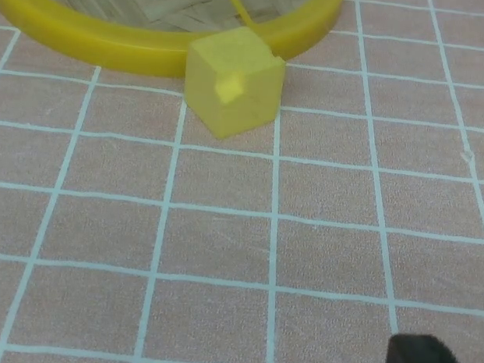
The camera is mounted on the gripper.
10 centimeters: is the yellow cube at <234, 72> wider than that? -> no
